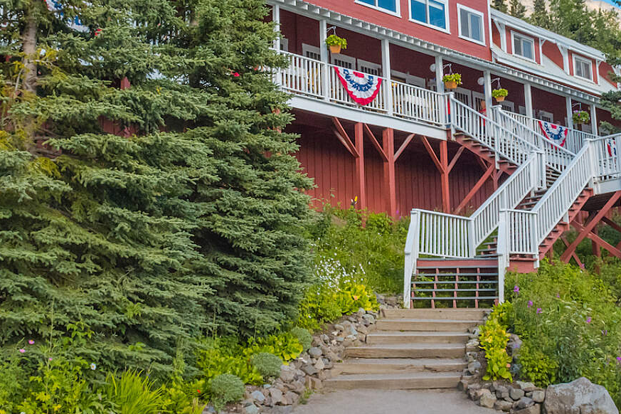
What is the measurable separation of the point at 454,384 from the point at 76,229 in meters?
6.52

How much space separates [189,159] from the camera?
10.6 meters

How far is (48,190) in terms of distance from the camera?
9456 mm

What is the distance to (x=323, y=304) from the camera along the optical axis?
1417cm

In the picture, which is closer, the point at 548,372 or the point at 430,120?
the point at 548,372

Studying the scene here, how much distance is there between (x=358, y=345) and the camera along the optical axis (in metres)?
14.3

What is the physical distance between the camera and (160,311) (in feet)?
31.9

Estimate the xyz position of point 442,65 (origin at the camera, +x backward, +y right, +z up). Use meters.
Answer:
(-25.28, 4.08, 4.39)

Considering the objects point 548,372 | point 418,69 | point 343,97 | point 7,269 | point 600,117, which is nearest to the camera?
point 7,269

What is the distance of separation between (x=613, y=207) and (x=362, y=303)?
9867 millimetres

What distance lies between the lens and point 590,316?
13.6m

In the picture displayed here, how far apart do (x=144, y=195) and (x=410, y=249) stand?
7.41 metres

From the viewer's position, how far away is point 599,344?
1240 centimetres

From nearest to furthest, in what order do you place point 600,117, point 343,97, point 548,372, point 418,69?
1. point 548,372
2. point 343,97
3. point 418,69
4. point 600,117

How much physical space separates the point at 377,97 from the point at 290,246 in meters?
9.25

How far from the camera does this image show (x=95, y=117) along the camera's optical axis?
9705 millimetres

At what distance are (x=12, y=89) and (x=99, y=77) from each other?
1.06 metres

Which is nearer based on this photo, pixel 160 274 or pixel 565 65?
pixel 160 274

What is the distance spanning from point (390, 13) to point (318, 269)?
12.0m

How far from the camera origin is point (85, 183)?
968cm

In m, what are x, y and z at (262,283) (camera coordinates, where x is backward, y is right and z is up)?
(-12.43, -0.69, -1.10)

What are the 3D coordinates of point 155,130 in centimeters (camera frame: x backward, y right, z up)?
(-1061, -196, 98)

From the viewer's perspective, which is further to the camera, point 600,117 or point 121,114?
point 600,117
